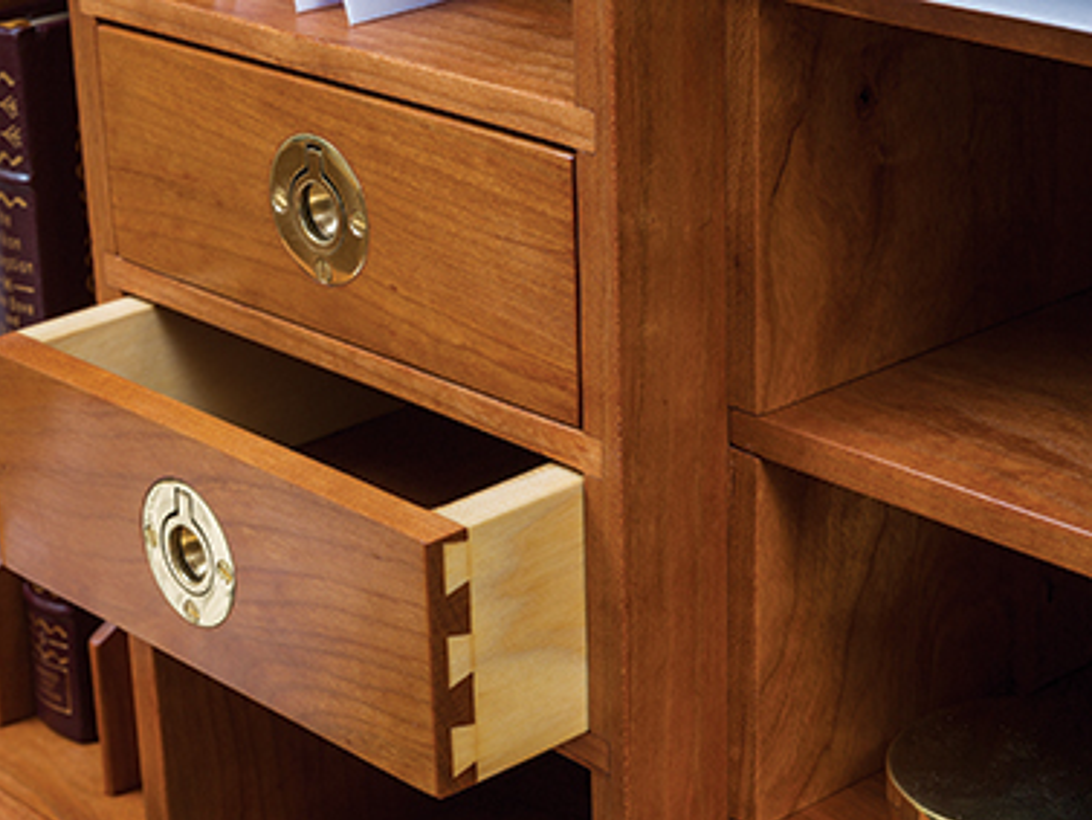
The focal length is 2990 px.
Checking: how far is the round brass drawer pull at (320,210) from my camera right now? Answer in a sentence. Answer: The depth is 99.2 cm.
